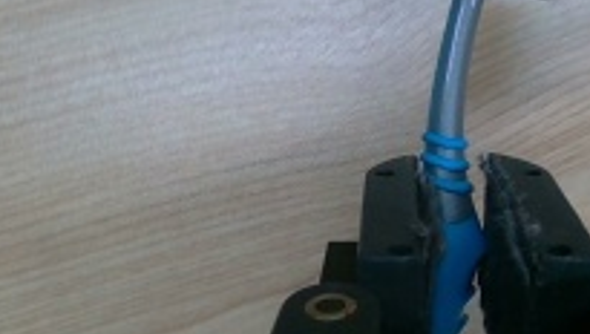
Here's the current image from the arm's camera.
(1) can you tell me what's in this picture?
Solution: a black gripper is holding a slim grey and blue object with raised blue rings over a light wood-grain surface.
(2) Ranking the point at pixel (456, 44) and the spot at pixel (234, 185) by distance from the camera, which comes out farther?
Solution: The spot at pixel (234, 185)
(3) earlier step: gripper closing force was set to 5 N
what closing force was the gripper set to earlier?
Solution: it was set to 5 N.
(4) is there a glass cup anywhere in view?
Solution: no, there's no glass cup in view.
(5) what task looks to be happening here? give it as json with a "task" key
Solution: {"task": "gripping a thin grey and blue object between two black jaws"}
(6) which is nearer, the spot at pixel (450, 87) or the spot at pixel (107, 12)
Solution: The spot at pixel (450, 87)
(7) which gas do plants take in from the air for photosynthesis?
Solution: carbon dioxide
